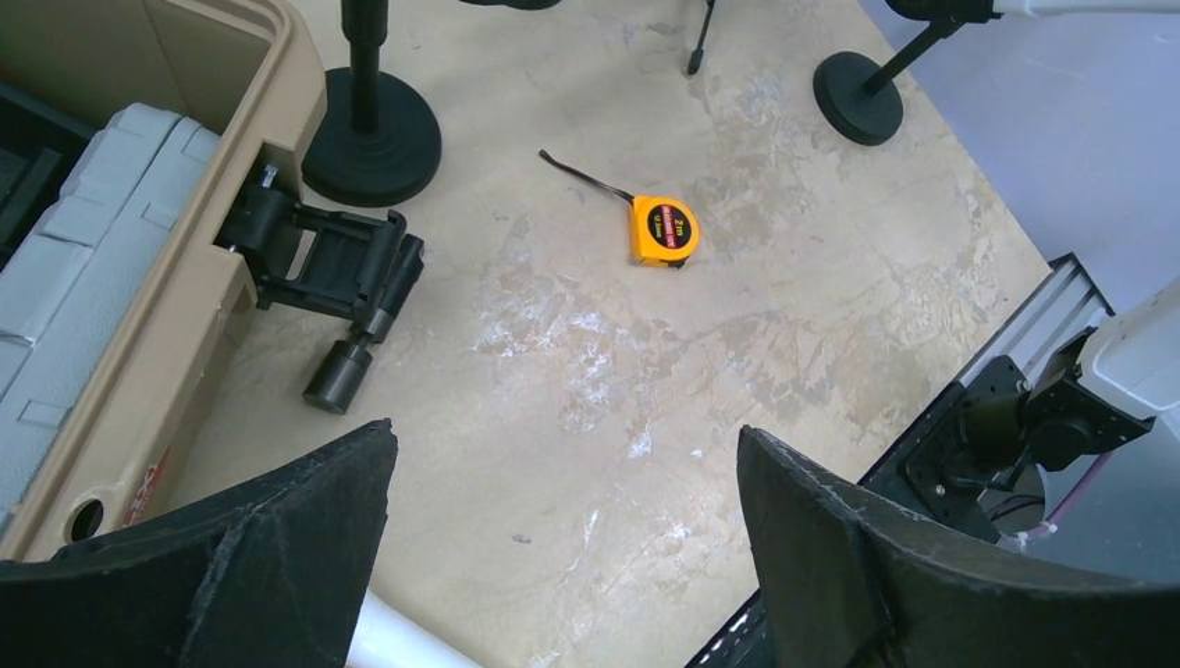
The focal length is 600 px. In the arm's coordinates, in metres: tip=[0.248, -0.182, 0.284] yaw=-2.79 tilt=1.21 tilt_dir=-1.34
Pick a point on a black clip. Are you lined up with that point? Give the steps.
Black clip: pixel (340, 272)
Going straight down, the gripper lands at: (453, 509)
Offset right in the picture ≈ -0.074 m
Offset up in the picture ≈ 0.092 m
Picture right, in the arm's axes = (cos(yaw), sin(yaw)) = (cos(-2.79), sin(-2.79)) = (-0.939, -0.344)
Picture up, in the arm's axes = (-sin(yaw), cos(yaw)) = (0.344, -0.939)
Move = offset right * picture right + offset up * picture up = -0.074 * (-0.939, -0.344) + 0.092 * (0.344, -0.939) = (0.101, -0.061) m
New position = tip + move = (0.248, -0.182) + (0.101, -0.061) = (0.349, -0.243) m
Distance to move = sqrt(0.101^2 + (-0.061)^2) = 0.118 m
Lined up (within 0.02 m)? 0.118 >= 0.02, so no
